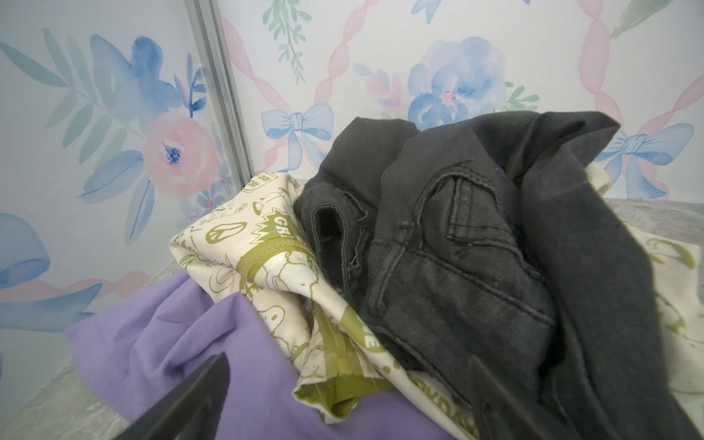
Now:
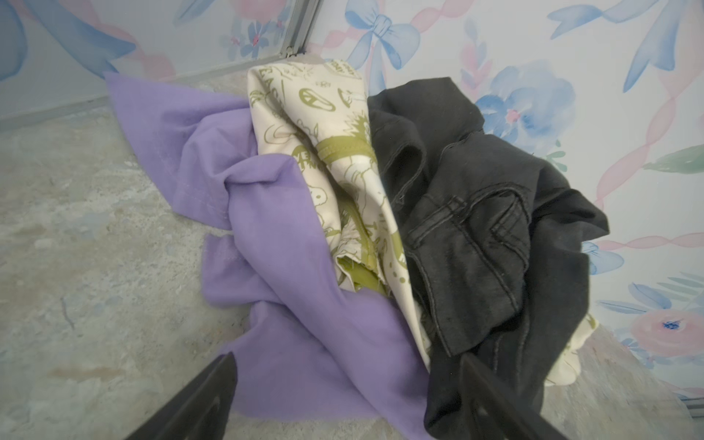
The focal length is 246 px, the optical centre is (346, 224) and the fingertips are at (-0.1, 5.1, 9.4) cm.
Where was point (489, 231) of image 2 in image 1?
[447, 240]
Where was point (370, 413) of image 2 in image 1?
out of view
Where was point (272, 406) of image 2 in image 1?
out of view
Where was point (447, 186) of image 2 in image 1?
[390, 216]
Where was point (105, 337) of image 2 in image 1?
out of view
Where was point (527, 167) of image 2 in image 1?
[458, 138]
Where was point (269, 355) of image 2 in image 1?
out of view
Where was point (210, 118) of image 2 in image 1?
[160, 307]
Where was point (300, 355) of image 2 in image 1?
out of view
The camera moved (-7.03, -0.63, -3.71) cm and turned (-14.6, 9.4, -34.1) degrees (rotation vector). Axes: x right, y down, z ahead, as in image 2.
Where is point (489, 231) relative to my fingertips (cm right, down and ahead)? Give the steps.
Same point in image 1: (447, 240)
Lens distortion: small
Corrected for the turn = (447, 240) rotated by (14.6, -9.4, 34.1) degrees = (397, 221)
Shift in x = 397 - 489 = -92 px
Pixels from centre = 397 - 346 = 51 px
Depth = (focal length · move right - pixels from centre · move ahead) / shift = (246 · (-7.03) - 51 · (-3.71)) / (-92) = (-1729.38 - (-189.21)) / (-92) = -1540.17 / (-92) = 16.7 cm
Right of the camera = (x - centre x) · depth / focal length = (489 - 346) · 16.7 / 246 = 9.7 cm
Down from the camera = (y - centre y) · depth / focal length = (231 - 224) · 16.7 / 246 = 0.5 cm
Offset = (right, down, depth) - fingertips = (9.7, 0.5, 16.7) - (-0.1, 5.1, 9.4) = (9.8, -4.6, 7.3) cm
Would closing now pinch that exact spot? no
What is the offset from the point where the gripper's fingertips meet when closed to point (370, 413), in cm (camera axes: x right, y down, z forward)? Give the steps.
Same point in image 1: out of view, so can't triangulate
Estimated depth ≈ 18.1 cm
Right of the camera ≈ 1.7 cm
Down from the camera ≈ 13.0 cm
Offset = (right, down, depth) - fingertips = (1.7, 13.0, 18.1) - (-0.1, 5.1, 9.4) = (1.8, 7.9, 8.7) cm
Would closing now pinch that exact spot? no
